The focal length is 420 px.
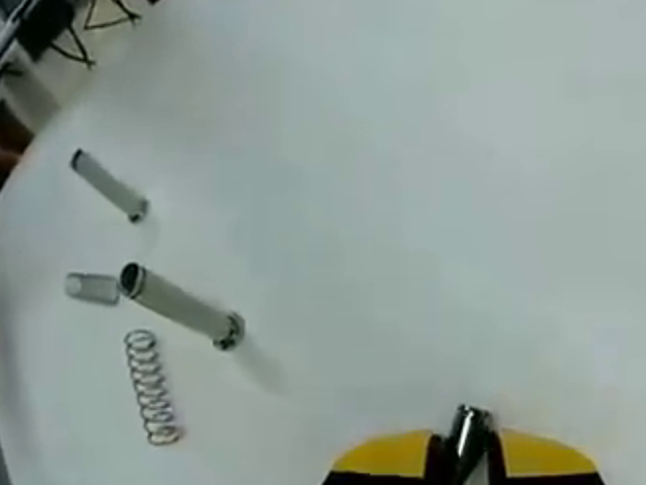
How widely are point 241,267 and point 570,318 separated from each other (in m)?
0.137

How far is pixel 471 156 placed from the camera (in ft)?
0.536

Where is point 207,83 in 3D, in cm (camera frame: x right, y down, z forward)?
(-9.1, -11.4, 28.9)

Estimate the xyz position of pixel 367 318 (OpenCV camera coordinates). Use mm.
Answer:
(16, 27, 149)

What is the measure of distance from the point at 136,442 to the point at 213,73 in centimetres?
24.7

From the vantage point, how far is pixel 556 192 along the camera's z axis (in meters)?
0.140

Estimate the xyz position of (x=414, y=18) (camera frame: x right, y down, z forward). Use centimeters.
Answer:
(4.8, -13.9, 23.0)

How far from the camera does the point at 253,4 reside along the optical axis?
34.0 centimetres

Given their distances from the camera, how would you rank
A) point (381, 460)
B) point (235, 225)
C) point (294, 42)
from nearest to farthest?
point (381, 460), point (235, 225), point (294, 42)

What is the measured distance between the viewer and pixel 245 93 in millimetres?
258

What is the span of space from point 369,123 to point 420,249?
0.076 meters

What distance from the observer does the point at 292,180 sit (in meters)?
0.199

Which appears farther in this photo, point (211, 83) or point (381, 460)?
point (211, 83)

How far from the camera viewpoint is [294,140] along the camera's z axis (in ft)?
0.698

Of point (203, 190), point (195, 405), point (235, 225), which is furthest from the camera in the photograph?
point (203, 190)

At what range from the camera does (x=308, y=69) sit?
0.242m

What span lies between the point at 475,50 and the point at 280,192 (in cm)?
12.5

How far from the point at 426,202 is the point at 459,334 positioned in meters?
0.056

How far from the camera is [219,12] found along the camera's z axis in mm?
365

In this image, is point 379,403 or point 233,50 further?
point 233,50

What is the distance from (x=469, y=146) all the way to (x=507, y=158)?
18mm

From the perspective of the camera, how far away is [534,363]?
0.116 metres

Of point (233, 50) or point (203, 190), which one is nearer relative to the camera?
point (203, 190)
